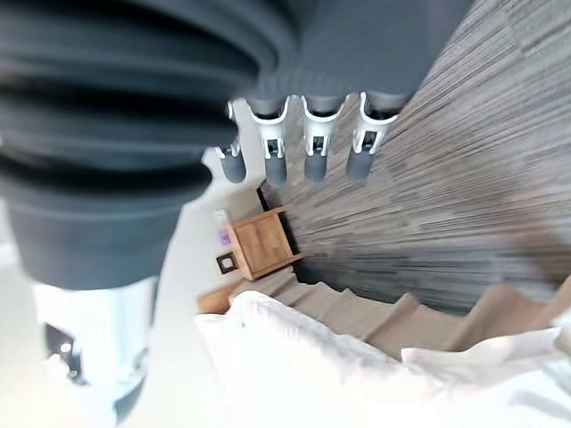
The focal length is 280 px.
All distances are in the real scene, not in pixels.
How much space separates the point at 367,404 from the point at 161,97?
0.580m

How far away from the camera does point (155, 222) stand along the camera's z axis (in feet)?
0.272

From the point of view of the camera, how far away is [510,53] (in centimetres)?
58.9

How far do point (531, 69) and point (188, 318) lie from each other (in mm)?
1862

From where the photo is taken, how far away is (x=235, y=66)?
67 millimetres

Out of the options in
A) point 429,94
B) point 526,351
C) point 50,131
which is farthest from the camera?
point 429,94

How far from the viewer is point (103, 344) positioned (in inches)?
4.07

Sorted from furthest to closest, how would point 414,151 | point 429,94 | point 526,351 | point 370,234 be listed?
1. point 370,234
2. point 414,151
3. point 429,94
4. point 526,351

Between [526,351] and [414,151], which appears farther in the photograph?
[414,151]

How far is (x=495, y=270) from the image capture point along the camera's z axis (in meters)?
0.786

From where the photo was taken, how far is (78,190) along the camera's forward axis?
66 mm

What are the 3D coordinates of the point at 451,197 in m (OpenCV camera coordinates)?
(0.521, -0.088, 0.822)

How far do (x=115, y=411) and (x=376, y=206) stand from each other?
42.66 inches

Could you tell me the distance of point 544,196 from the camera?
634 millimetres

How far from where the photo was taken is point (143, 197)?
7.4 centimetres

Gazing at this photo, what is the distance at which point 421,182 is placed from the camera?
885 mm

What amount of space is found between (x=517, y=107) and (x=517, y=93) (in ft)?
0.098

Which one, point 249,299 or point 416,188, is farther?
point 249,299

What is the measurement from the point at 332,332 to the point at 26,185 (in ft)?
2.704

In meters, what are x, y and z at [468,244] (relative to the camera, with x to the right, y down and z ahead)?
(0.575, 0.050, 0.825)

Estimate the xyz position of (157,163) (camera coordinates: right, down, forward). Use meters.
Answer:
(-0.030, -0.017, 0.074)

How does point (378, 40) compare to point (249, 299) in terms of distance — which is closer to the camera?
point (378, 40)

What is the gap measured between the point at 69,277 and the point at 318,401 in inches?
28.28
